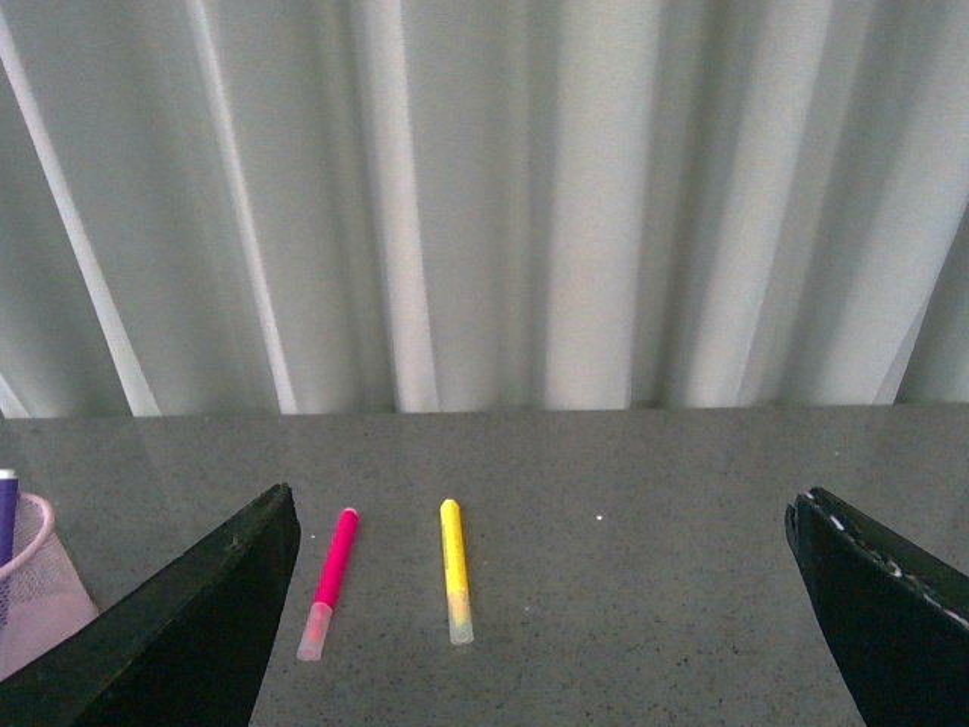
(1) what is distance of the pink pen near (332,579) to the camera
A. 26 centimeters B. 44 centimeters
Solution: B.
(2) In which direction and by how much should the end effector translate sideways to align with the pink pen near (332,579)?
A. left 12 centimeters B. right 12 centimeters
Solution: A.
(3) Gripper-frame vertical error to the pink pen near (332,579)?
A. down 29 centimeters B. up 29 centimeters
Solution: A.
